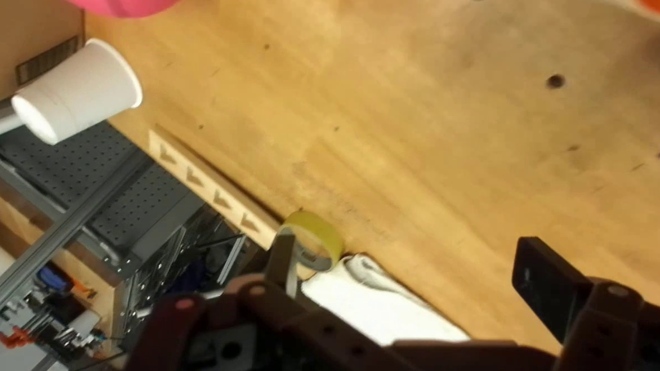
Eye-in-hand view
### Is the separation between point (551, 152) and the camera under 200 millimeters? (yes/no)
no

### Calculate the distance from point (515, 35) to point (550, 194).
126 millimeters

### Which one's nearer, point (515, 35) or point (32, 151)?
point (515, 35)

### Compute the depth of point (550, 194) in camera coordinates.
312 millimeters

### How much distance lies between point (32, 151) and point (321, 222), point to point?
1062 millimeters

### Is point (530, 52) farther from the camera than point (321, 222), or is it the other way around?
point (321, 222)

